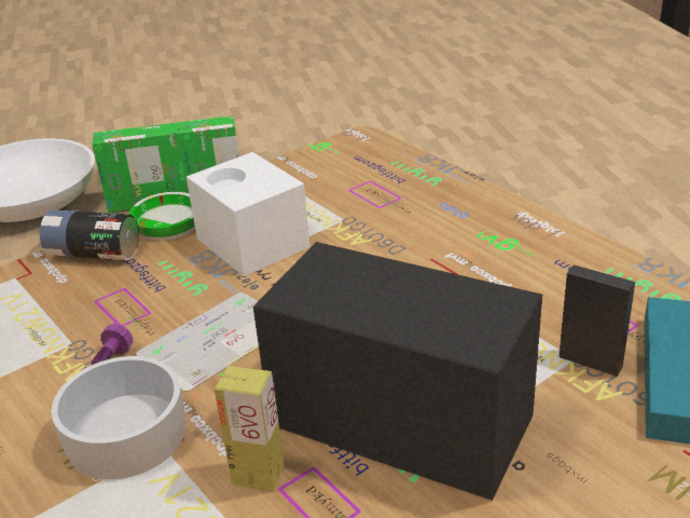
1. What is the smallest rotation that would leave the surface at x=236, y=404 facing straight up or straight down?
Roughly 90°.
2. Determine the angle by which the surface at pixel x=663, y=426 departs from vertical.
Roughly 0°.
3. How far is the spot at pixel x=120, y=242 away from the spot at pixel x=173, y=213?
Roughly 7.4 centimetres.
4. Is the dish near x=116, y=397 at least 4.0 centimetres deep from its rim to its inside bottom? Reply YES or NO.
NO.
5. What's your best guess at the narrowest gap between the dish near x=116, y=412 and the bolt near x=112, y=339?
Roughly 2.0 centimetres.
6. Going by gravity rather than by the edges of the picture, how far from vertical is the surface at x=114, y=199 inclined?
Roughly 0°.
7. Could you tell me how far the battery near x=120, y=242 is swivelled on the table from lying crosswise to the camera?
Roughly 12°.
